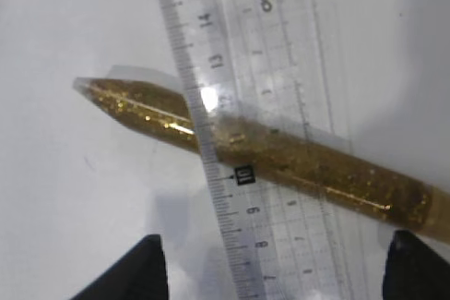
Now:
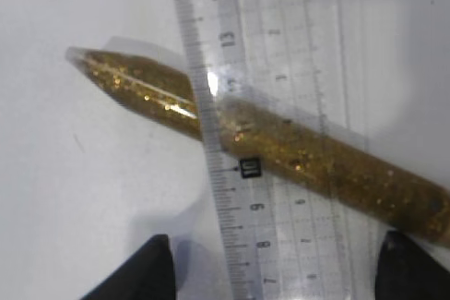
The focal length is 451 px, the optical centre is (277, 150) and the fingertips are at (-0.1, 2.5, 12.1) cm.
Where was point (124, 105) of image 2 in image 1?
[127, 126]
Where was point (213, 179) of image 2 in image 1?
[212, 187]
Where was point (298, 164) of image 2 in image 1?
[287, 169]
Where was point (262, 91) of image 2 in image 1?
[250, 105]
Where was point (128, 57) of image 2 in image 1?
[129, 83]
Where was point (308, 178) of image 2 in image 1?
[297, 181]
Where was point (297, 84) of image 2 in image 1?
[281, 97]
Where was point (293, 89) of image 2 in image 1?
[278, 101]
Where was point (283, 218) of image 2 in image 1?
[277, 219]
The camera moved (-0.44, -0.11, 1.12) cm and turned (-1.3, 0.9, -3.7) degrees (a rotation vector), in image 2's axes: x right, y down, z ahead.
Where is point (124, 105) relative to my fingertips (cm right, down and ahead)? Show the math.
In image 1: (127, 126)
Lens distortion: small
Corrected for the turn = (127, 126) rotated by (1.3, -0.9, 3.7) degrees = (121, 106)
Parallax in x = 121 - 124 = -3 px, too small to triangulate
Depth by eye ≈ 11.2 cm
Right of the camera = (x - centre x) × depth / focal length = (124 - 277) × 11.2 / 451 = -3.8 cm
Down from the camera = (y - centre y) × depth / focal length = (105 - 150) × 11.2 / 451 = -1.1 cm
From the fingertips = (right, down, depth) - fingertips = (-3.8, -1.1, 11.2) - (-0.1, 2.5, 12.1) = (-3.7, -3.6, -0.9) cm
Is that point where the fingertips would close? no
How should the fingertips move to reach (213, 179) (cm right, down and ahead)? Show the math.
In image 1: (212, 187)
Lens distortion: small
Corrected for the turn = (212, 187) rotated by (1.3, -0.9, 3.7) degrees = (203, 172)
Parallax in x = 203 - 213 = -10 px
Pixels from centre = 203 - 277 = -74 px
Depth = (focal length × move right - pixels from centre × move ahead) / parallax = (451 × (-0.44) - (-74) × 1.12) / (-10) = (-198.44 - (-82.88)) / (-10) = -115.56 / (-10) = 11.6 cm
Right of the camera = (x - centre x) × depth / focal length = (213 - 277) × 11.6 / 451 = -1.6 cm
Down from the camera = (y - centre y) × depth / focal length = (179 - 150) × 11.6 / 451 = 0.7 cm
From the fingertips = (right, down, depth) - fingertips = (-1.6, 0.7, 11.6) - (-0.1, 2.5, 12.1) = (-1.5, -1.8, -0.5) cm
Is that point where the fingertips would close? no
